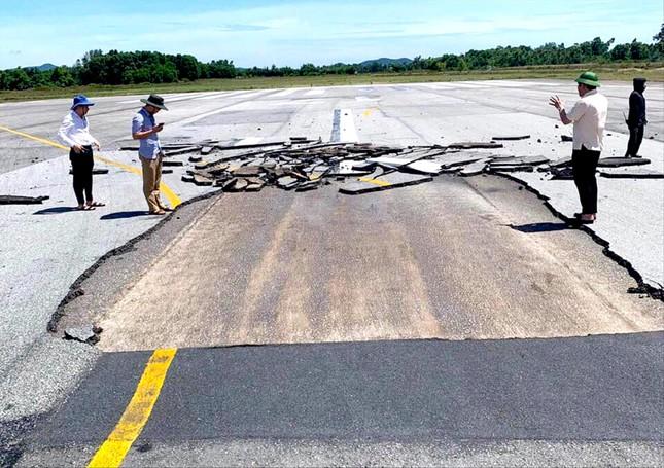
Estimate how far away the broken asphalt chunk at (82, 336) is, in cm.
550.4
